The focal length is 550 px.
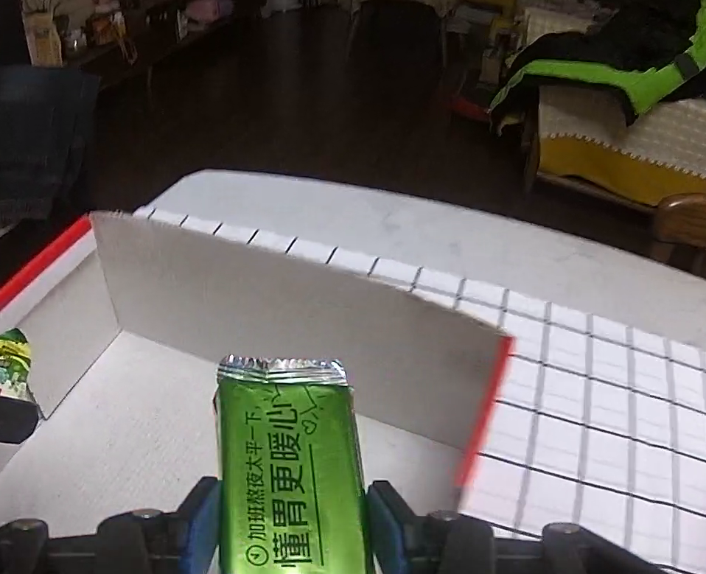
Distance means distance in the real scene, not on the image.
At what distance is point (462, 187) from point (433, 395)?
68.40 inches

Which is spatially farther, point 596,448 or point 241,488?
point 596,448

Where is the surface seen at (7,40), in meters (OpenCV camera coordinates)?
(-1.292, -1.027, 1.676)

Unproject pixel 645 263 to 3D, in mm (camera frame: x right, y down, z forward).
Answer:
(299, -33, 503)

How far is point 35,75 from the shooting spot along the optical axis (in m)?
0.921

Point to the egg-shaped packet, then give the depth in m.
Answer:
[7,365], 0.194 m

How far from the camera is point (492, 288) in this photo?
45.2cm

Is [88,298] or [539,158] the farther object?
[539,158]

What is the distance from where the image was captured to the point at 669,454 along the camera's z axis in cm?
33.3

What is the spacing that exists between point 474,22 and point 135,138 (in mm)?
2762

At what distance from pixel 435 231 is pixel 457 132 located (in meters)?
1.958

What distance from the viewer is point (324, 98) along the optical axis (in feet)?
8.420

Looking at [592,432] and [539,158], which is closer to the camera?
[592,432]

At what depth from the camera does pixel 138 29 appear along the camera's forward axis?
257.5 cm

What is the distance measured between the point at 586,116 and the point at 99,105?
90.42 inches

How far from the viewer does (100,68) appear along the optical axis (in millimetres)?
2369

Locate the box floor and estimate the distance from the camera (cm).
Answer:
(132, 437), 32.2 cm

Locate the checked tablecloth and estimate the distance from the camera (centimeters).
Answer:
(640, 415), 35.9 centimeters

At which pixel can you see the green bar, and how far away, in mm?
(290, 466), 142 mm

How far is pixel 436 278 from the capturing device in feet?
1.503

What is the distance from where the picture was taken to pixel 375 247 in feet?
1.595
